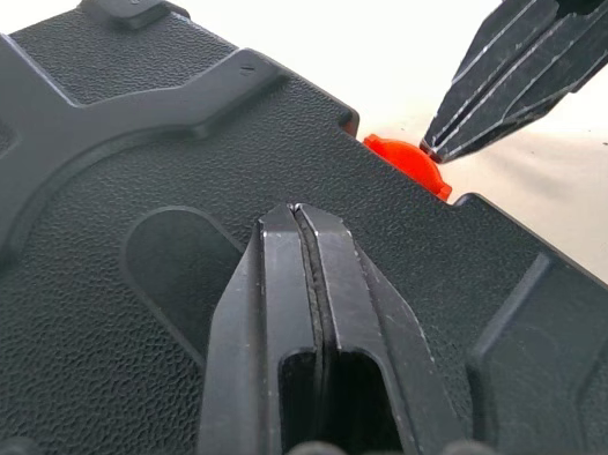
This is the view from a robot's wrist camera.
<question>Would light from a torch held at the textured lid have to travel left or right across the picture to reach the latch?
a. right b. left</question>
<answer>a</answer>
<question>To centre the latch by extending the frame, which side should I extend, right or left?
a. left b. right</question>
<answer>b</answer>
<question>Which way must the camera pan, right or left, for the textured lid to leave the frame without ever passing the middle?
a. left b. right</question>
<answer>b</answer>
